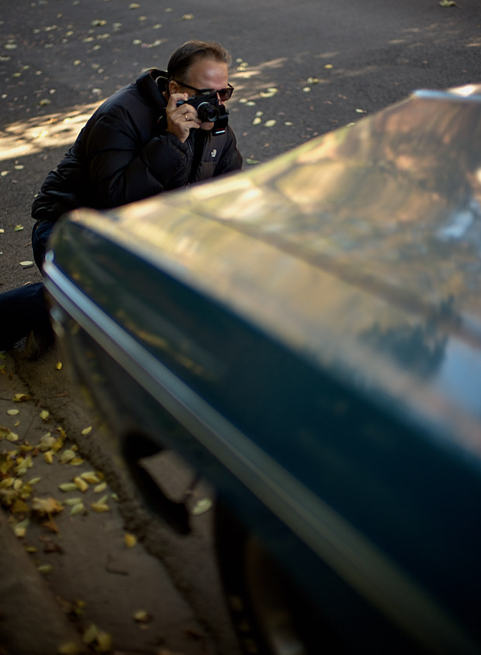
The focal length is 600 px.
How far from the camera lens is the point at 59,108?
6.39 metres

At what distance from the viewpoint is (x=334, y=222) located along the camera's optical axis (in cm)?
143

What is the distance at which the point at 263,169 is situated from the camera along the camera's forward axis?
70.4 inches

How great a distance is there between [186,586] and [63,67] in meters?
7.33

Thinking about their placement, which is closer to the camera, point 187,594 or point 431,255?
point 431,255

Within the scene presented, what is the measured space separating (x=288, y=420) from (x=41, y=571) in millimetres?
1471

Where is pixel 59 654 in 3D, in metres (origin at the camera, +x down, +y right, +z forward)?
(0.96, -0.53, 1.76)

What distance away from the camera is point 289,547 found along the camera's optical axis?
1.14m

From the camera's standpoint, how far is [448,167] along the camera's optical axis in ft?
5.06

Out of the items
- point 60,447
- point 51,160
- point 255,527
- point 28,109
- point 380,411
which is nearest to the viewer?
point 380,411

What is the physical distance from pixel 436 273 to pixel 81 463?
73.2 inches

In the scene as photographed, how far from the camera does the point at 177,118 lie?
8.76ft

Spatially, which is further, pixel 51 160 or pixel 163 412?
pixel 51 160

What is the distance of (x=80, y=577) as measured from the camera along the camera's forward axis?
2.12m

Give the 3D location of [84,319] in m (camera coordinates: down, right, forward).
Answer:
(-0.02, -0.44, 1.68)

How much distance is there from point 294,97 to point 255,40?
224 cm

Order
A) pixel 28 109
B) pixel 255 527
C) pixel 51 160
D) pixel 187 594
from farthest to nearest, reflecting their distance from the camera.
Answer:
pixel 28 109, pixel 51 160, pixel 187 594, pixel 255 527

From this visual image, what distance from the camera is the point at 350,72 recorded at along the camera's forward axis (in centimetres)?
637

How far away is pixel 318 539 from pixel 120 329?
0.75m

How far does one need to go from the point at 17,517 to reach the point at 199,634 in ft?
3.00

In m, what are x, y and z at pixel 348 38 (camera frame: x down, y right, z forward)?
(-3.53, 1.32, 7.30)

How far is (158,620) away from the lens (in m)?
1.95

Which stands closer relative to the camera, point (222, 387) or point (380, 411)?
point (380, 411)
